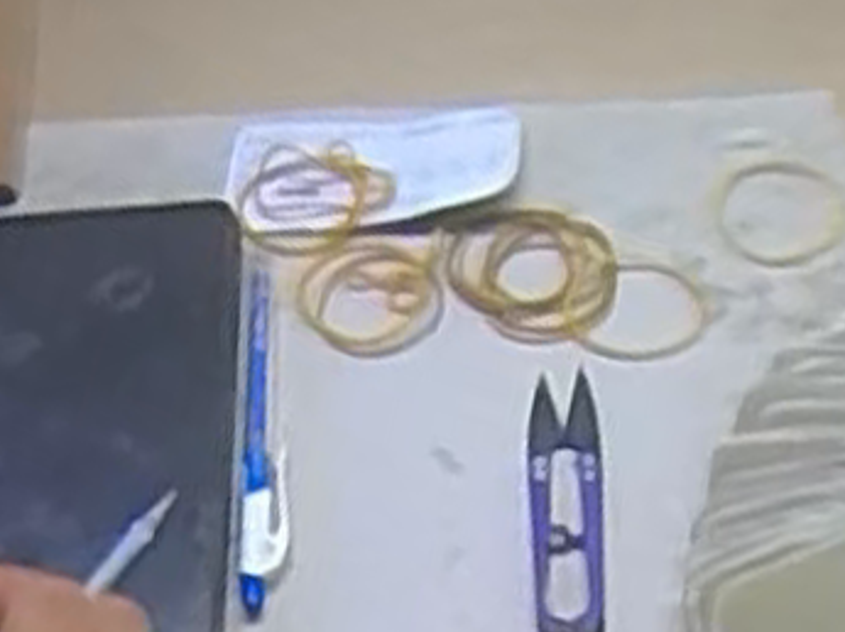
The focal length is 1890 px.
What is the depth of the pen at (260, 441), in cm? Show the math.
Edges: (262, 265), (260, 618)
Physical size across the view ~ 10.9 cm
Size in the image = sqrt((262 - 260)**2 + (618 - 265)**2) = 353 px
Depth = focal length * physical size / size in the image = 1890 * 10.9 / 353 = 58.4 cm
